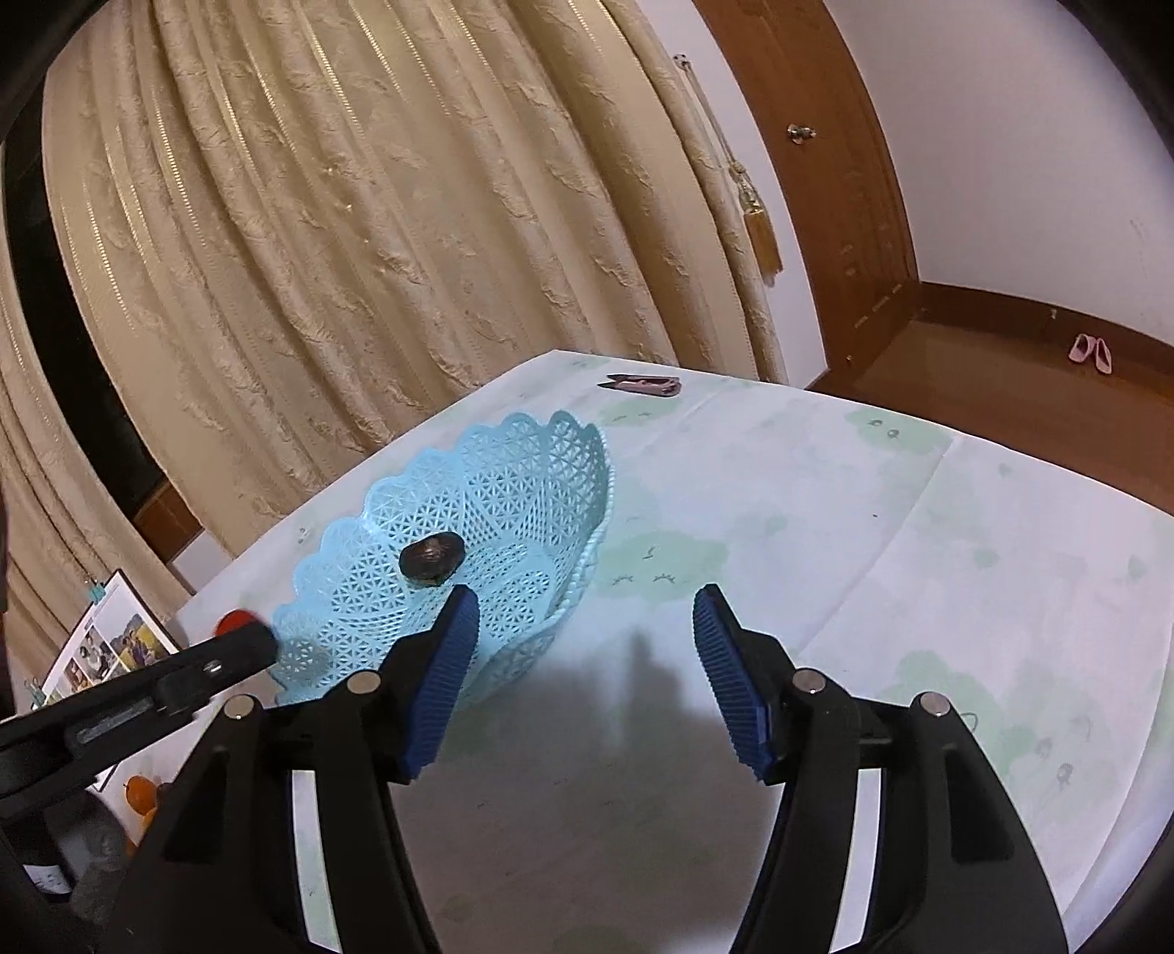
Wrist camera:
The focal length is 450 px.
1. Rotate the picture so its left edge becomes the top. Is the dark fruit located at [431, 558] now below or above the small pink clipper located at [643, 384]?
Above.
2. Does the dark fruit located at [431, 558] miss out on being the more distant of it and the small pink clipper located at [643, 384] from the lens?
Yes.
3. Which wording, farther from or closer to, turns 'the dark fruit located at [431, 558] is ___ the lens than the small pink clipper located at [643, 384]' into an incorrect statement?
Farther from.
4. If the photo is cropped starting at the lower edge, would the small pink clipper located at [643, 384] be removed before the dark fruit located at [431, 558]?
No.
